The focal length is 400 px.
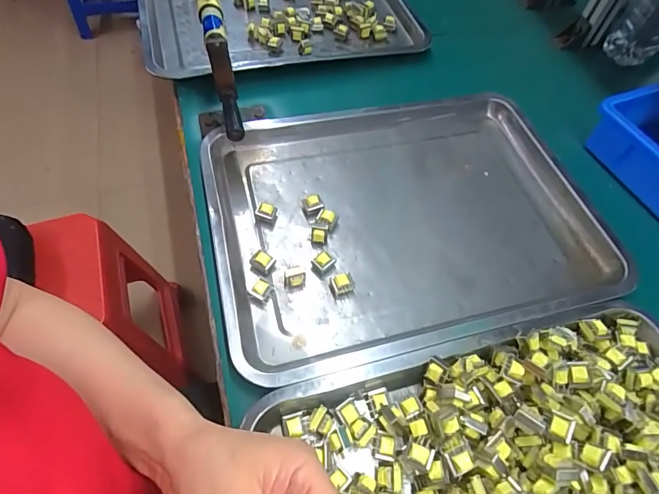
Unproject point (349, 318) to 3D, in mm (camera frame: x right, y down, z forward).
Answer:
(19, 66, 373)

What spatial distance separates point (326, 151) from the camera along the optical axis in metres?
0.472

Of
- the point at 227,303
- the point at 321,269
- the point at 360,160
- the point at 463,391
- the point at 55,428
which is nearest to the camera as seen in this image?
the point at 55,428

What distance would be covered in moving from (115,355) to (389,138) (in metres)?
0.366

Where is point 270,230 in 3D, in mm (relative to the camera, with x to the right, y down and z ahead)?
(-61, -17, 417)

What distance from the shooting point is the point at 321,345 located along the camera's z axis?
0.356 metres

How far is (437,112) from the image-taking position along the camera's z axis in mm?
499

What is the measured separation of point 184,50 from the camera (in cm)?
54.1

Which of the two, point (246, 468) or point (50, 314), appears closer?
point (246, 468)

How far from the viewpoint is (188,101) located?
0.505 m

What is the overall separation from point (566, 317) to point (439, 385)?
0.141 m

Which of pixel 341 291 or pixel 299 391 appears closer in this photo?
pixel 299 391

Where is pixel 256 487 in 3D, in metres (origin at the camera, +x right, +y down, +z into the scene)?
(-0.039, 0.130, 0.217)

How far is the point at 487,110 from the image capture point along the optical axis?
0.511 m

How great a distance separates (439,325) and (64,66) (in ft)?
6.181

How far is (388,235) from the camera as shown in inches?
16.82

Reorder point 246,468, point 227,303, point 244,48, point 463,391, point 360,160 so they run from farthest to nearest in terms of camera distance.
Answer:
1. point 244,48
2. point 360,160
3. point 227,303
4. point 463,391
5. point 246,468

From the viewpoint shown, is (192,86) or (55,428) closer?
(55,428)

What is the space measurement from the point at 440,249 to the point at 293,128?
8.55 inches

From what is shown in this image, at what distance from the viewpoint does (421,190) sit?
0.459 m

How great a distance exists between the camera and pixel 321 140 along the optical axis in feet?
1.568

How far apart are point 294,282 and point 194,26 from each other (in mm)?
441

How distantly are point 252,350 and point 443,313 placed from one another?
180 mm
